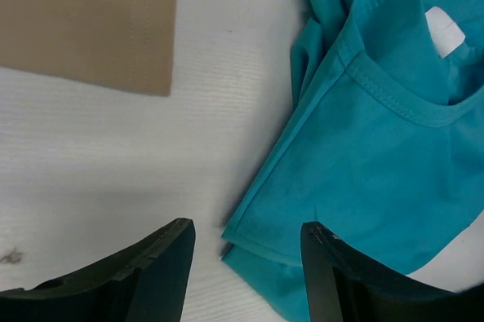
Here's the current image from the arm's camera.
(1) Is the gripper more to the left than the t-shirt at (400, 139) is?
1. No
2. Yes
Solution: 2
(2) How much more forward travel do the fingers need to be level with the t-shirt?
1. 150 mm
2. 32 mm
3. 69 mm
4. 325 mm
Solution: 3
(3) In the direction the gripper is pointing, how far off is the tan cloth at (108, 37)?
1. 74 mm
2. 283 mm
3. 145 mm
4. 38 mm
Solution: 1
(4) How should I move, left or right, to get my gripper in line with the tan cloth?
1. right
2. left
Solution: 2
